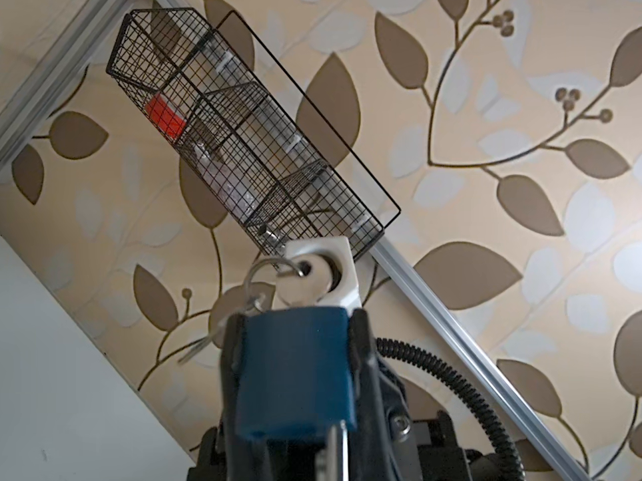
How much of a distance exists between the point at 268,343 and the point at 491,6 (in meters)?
0.648

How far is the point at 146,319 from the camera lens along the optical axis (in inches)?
28.90

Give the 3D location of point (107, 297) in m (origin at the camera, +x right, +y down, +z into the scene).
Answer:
(-0.350, 0.089, 0.741)

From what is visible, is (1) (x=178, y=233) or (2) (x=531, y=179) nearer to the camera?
(2) (x=531, y=179)

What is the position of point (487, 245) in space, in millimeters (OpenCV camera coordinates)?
(240, 8, 631)

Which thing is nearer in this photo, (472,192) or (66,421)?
(66,421)

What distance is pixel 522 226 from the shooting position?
2.037 ft

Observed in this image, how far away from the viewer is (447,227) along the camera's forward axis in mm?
638

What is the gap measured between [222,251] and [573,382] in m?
0.553

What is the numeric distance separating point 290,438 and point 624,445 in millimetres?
729

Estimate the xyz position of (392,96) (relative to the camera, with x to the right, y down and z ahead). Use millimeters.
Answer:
(103, -190, 638)

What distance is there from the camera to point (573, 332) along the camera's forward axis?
0.619m

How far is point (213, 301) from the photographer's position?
71.4 cm

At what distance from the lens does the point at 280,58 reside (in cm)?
65.9

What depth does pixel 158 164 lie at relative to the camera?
0.709 meters

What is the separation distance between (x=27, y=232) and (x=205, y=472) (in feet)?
2.450

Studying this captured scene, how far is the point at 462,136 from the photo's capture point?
2.054 feet

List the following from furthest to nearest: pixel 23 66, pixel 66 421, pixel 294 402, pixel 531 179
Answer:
pixel 23 66 > pixel 531 179 > pixel 66 421 > pixel 294 402

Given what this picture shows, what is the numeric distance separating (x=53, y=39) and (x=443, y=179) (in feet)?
1.961

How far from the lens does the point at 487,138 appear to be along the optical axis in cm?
62.1

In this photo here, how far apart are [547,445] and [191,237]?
60.7 centimetres

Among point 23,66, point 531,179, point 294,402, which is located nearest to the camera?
point 294,402

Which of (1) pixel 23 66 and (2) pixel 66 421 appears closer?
(2) pixel 66 421
